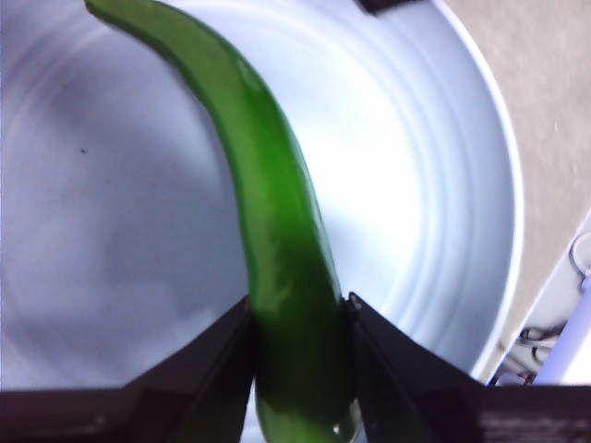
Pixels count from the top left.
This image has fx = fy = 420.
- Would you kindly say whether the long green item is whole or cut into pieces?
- It looks whole.
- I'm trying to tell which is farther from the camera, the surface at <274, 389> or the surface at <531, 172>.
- the surface at <531, 172>
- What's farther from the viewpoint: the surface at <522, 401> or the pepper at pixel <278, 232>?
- the pepper at pixel <278, 232>
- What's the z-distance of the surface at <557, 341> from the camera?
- roughly 267mm
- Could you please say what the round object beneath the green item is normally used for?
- Holding or serving food.
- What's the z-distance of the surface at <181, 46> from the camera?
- roughly 159mm
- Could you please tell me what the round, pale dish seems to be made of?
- It seems to be made of smooth plastic or a glazed ceramic.
